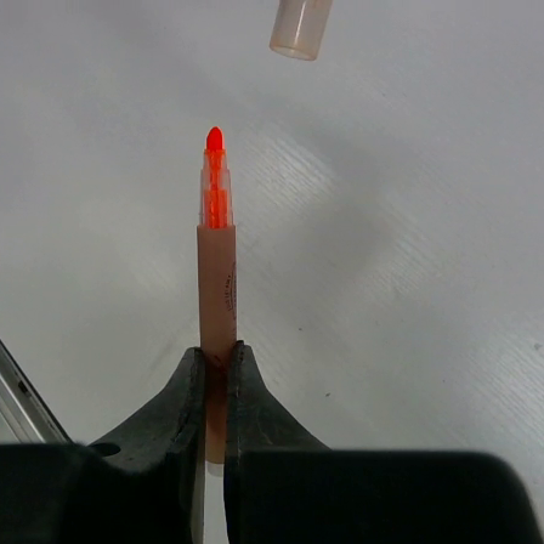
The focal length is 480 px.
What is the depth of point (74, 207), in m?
0.352
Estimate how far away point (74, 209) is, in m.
0.352
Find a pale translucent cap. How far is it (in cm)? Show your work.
Position in the image: (300, 23)
Edge pixels: (276, 20), (323, 31)
Apparent size = √((323 − 276)² + (31 − 20)²) = 48 px
True size ≈ 3.2 cm
Distance from the camera = focal length × true size ÷ apparent size = 480 × 3.2 ÷ 48 = 32.0 cm
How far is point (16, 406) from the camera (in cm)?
35.4
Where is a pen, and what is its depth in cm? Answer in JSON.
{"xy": [216, 233], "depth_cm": 12.8}
